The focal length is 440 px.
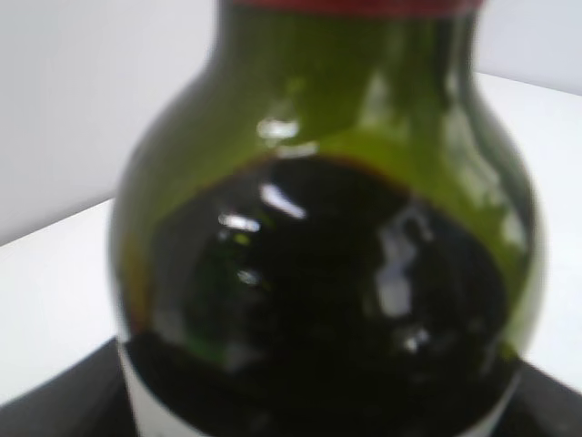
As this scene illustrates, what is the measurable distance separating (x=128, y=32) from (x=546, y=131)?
0.446 metres

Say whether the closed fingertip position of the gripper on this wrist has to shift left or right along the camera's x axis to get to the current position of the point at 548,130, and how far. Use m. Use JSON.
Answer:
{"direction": "right", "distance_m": 0.288}

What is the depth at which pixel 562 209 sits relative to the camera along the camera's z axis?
36.3 cm

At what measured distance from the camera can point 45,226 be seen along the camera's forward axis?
0.327 meters

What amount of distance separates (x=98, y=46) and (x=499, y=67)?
0.586 meters

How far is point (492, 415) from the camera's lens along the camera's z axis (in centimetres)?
7.2

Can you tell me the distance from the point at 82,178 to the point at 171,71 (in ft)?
0.376

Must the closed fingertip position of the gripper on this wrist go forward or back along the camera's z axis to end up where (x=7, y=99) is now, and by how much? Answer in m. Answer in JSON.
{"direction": "forward", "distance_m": 0.169}

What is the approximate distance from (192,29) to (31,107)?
0.470ft

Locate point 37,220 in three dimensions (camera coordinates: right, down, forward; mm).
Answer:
(-184, 11, 324)

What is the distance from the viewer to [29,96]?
0.981ft

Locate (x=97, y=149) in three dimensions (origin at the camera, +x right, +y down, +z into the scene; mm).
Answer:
(-152, -44, 349)

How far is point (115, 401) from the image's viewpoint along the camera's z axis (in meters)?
0.073

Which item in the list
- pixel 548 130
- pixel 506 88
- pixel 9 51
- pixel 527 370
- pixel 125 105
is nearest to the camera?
pixel 527 370

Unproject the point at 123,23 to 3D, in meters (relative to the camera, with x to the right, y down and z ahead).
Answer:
(-0.126, -0.135, 0.332)

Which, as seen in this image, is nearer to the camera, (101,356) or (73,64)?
(101,356)

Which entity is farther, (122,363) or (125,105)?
(125,105)

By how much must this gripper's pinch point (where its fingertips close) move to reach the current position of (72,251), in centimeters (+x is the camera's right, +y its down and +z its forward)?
(-14.8, -0.2, 17.6)

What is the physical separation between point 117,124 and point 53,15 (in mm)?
87

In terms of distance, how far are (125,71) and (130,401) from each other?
1.044 feet

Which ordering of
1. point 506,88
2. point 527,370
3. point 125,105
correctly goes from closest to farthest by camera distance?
1. point 527,370
2. point 125,105
3. point 506,88

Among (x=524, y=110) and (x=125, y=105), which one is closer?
(x=125, y=105)

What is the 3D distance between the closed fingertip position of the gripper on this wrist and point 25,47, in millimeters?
274

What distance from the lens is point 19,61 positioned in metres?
0.286

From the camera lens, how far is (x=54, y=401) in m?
0.070

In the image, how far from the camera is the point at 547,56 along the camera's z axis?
63.6 centimetres

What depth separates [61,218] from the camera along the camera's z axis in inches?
13.17
